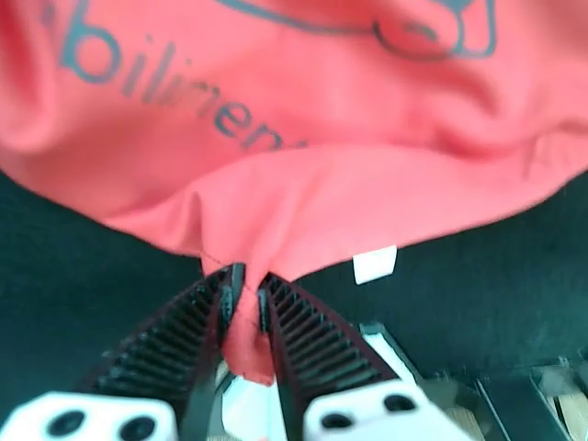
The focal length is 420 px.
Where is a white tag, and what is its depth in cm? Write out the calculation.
Position in the image: (375, 265)
Edges: (354, 270), (395, 260)
Apparent size = √((395 − 354)² + (270 − 260)²) = 42 px
Actual size ≈ 1.8 cm
Distance = focal length × actual size / apparent size = 420 × 1.8 / 42 = 18.0 cm
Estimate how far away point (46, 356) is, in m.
0.200
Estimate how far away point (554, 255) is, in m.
0.177
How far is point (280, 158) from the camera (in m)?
0.152
